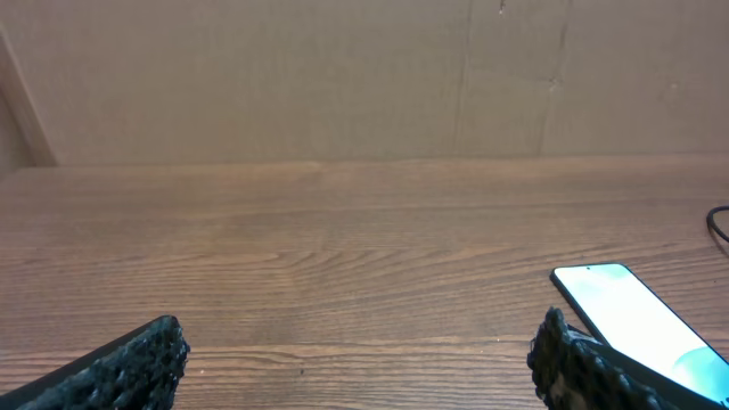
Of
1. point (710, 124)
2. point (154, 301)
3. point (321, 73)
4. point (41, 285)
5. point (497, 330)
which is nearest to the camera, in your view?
point (497, 330)

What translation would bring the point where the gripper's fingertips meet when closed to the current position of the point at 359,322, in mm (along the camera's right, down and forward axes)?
(-4, 66, 222)

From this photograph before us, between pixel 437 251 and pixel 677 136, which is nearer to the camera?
pixel 437 251

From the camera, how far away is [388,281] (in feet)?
1.18

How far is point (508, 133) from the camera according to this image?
61.3 cm

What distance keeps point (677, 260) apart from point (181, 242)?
0.54 meters

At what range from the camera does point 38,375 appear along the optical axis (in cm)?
27.7

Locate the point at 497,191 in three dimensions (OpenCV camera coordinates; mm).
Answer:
(184, -19, 517)

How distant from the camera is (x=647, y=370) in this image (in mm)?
67

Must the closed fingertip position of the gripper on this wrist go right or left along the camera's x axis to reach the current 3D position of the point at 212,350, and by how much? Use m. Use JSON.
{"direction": "left", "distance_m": 0.121}

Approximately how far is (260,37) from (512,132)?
422mm

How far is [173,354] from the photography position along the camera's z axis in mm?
90

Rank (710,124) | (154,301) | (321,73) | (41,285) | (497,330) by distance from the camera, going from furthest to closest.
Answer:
(710,124)
(321,73)
(41,285)
(154,301)
(497,330)

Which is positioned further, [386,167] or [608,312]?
[386,167]

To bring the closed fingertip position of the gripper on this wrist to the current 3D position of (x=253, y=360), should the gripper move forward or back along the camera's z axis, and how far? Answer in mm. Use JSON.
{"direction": "forward", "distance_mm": 190}

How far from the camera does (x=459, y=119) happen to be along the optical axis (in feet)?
1.97

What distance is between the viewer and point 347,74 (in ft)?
1.85

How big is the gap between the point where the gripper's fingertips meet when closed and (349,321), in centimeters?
23.3

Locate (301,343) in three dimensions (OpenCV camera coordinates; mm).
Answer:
(-52, 111, 299)

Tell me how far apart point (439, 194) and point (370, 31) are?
10.08 inches

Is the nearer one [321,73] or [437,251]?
[437,251]

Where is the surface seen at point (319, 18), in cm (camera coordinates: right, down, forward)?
(-6.6, -26.7, 52.6)

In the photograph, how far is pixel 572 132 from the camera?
2.014ft

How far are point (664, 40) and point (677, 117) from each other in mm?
135

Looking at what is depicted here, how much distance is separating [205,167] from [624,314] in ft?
1.91

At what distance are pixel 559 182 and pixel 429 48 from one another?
0.28m

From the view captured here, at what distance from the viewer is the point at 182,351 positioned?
9.5cm
